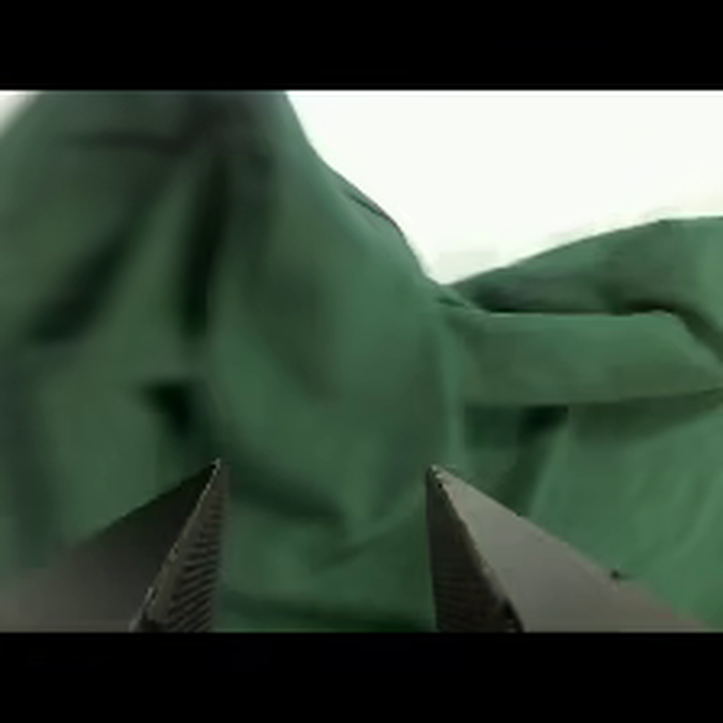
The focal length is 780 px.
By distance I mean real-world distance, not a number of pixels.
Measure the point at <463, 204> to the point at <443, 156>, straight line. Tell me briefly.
About 25 mm apart.
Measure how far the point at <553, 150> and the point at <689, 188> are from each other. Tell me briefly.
Just about 116 mm.
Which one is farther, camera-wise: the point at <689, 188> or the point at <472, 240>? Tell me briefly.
That's the point at <689, 188>.
